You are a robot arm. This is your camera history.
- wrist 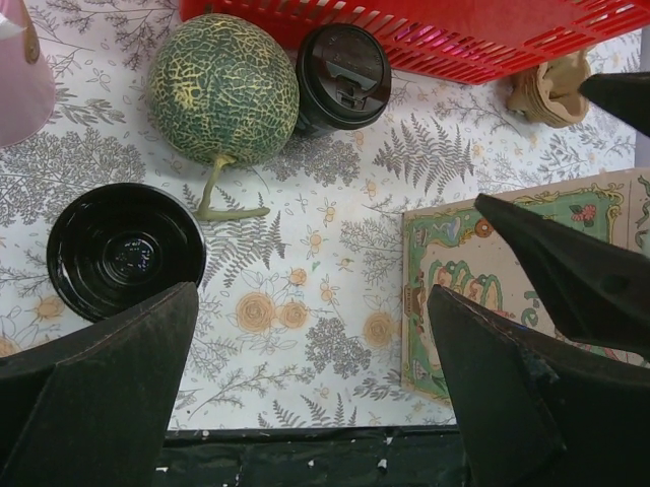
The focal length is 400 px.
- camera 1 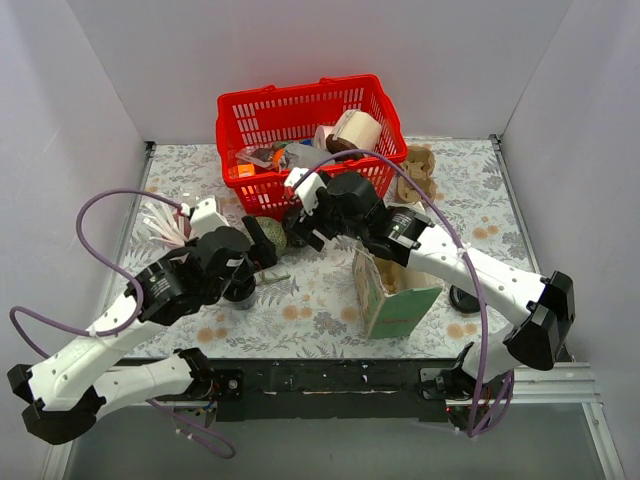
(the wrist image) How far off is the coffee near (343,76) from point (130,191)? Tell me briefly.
Straight line: 19.4 cm.
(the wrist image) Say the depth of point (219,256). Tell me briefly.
38.3 cm from the camera.
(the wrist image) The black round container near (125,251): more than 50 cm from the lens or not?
nope
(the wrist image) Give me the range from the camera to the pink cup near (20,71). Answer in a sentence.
It's 25.2 cm away.
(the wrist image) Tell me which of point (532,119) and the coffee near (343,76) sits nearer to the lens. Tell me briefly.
The coffee near (343,76), it seems.
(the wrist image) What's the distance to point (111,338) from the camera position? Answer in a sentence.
The camera is 9.1 cm from point (111,338).
